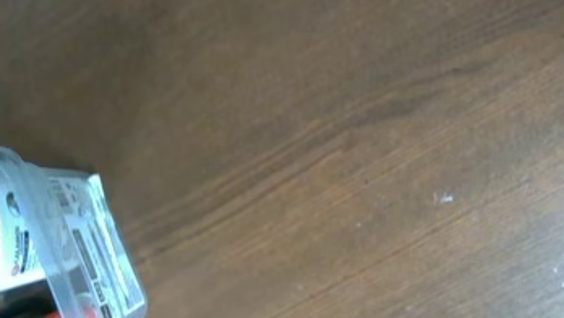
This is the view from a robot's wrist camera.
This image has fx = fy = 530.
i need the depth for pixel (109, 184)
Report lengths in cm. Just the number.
37.0
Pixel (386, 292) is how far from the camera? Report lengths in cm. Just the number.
33.4
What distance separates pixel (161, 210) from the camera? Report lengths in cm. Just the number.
36.3
